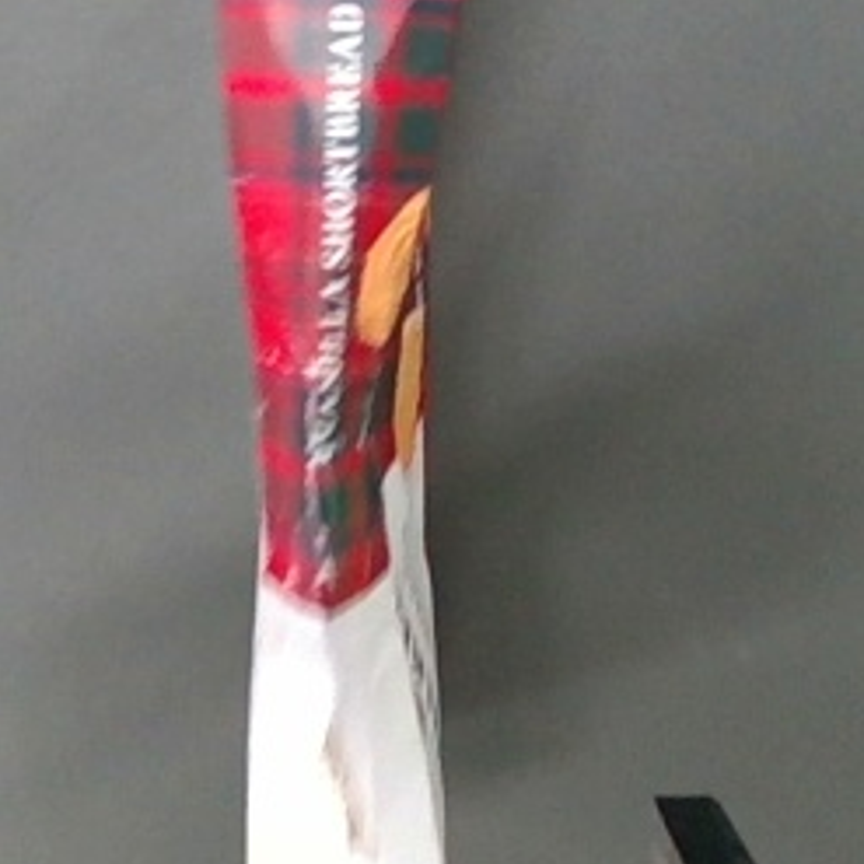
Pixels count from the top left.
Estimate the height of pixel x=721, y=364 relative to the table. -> 0.000 metres
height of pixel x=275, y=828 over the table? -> 0.103 metres
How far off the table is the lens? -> 0.318 metres
